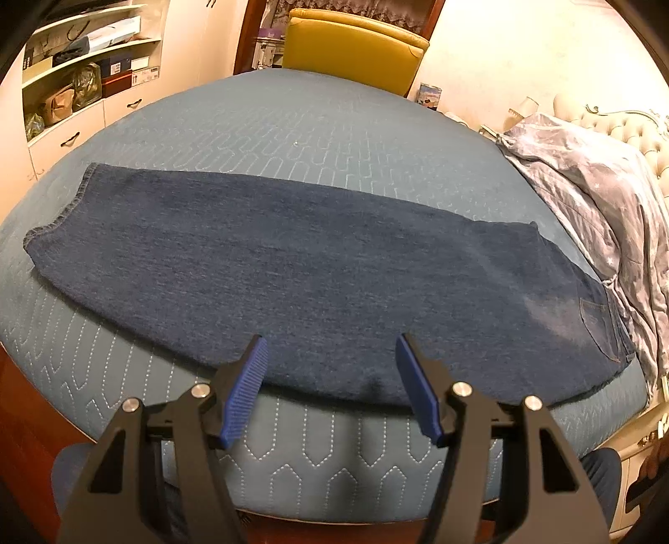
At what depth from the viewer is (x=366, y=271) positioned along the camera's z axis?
0.689 feet

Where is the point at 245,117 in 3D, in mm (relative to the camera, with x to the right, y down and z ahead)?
(-174, -311, 410)

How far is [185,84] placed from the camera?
4.047ft

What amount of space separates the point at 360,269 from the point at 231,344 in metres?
0.12

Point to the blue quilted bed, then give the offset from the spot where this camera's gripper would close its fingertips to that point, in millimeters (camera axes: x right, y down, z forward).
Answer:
[293,126], offset (-78, -317, 287)

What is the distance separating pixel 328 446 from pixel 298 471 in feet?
0.08

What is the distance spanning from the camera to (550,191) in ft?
2.35

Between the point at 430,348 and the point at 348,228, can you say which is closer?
the point at 430,348

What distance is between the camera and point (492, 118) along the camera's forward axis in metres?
1.64

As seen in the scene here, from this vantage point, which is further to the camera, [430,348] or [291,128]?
[291,128]

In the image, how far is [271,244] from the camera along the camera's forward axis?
20.3 cm

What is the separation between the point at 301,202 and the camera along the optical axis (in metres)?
0.24

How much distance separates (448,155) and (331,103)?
353mm

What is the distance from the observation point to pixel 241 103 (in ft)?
1.55

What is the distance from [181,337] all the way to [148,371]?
0.03 metres

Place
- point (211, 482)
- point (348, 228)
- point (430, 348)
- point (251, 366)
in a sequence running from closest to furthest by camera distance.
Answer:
point (211, 482) → point (251, 366) → point (430, 348) → point (348, 228)

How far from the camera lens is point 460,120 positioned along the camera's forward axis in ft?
5.19

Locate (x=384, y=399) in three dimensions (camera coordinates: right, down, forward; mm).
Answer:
(31, 76, 149)
